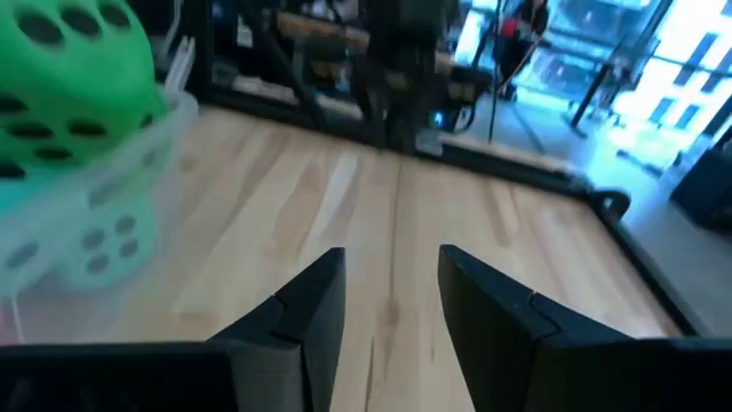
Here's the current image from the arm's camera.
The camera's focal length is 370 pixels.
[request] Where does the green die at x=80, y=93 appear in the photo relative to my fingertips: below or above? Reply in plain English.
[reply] The green die at x=80, y=93 appears above the fingertips in the photo.
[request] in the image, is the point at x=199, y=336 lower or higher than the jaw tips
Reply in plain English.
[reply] The point at x=199, y=336 is lower in the image.
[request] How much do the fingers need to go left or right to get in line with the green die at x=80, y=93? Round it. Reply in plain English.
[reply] Measured left/right from the fingertips, the green die at x=80, y=93 sits 14 centimetres to the left.
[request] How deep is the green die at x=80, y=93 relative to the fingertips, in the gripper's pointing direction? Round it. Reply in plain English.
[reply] The gripper's remaining advance to be level with the green die at x=80, y=93 is 7 centimetres.
